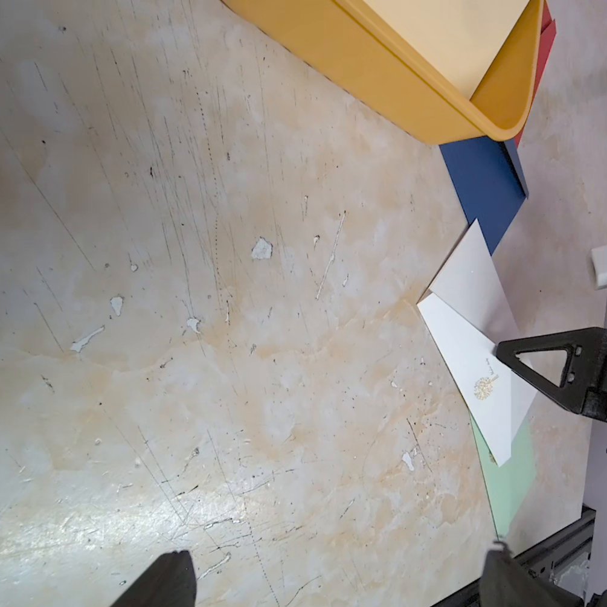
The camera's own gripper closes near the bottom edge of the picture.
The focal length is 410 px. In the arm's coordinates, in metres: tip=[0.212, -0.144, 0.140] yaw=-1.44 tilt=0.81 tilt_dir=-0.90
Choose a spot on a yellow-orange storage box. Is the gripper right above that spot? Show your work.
Yellow-orange storage box: at (372, 70)
Going straight down, the gripper lands at: (142, 444)
Error right in the picture ≈ 0.114 m
Error up in the picture ≈ 0.181 m
Picture right, in the arm's axes = (cos(yaw), sin(yaw)) = (cos(-1.44), sin(-1.44)) = (0.130, -0.991)
Picture up, in the arm's axes = (-sin(yaw), cos(yaw)) = (0.991, 0.130)
Move = error right × picture right + error up × picture up = 0.114 × (0.130, -0.991) + 0.181 × (0.991, 0.130) = (0.194, -0.089) m
Target = tip + move = (0.212, -0.144) + (0.194, -0.089) = (0.406, -0.233) m
Length of the move = √(0.194² + (-0.089)²) = 0.213 m
Lined up (within 0.02 m)? 0.213 ≥ 0.02, so no
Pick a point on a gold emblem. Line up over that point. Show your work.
Gold emblem: at (484, 388)
Going straight down, the gripper lands at: (142, 444)
Error right in the picture ≈ 0.331 m
Error up in the picture ≈ -0.015 m, ignoring height (the point only appears above the landing spot because of the viewpoint)
Picture right, in the arm's axes = (cos(yaw), sin(yaw)) = (cos(-1.44), sin(-1.44)) = (0.130, -0.991)
Picture up, in the arm's axes = (-sin(yaw), cos(yaw)) = (0.991, 0.130)
Move = error right × picture right + error up × picture up = 0.331 × (0.130, -0.991) + (-0.015) × (0.991, 0.130) = (0.028, -0.330) m
Target = tip + move = (0.212, -0.144) + (0.028, -0.330) = (0.240, -0.474) m
Length of the move = √(0.028² + (-0.330)²) = 0.331 m
Already lined up (within 0.02 m)? 0.331 ≥ 0.02, so no
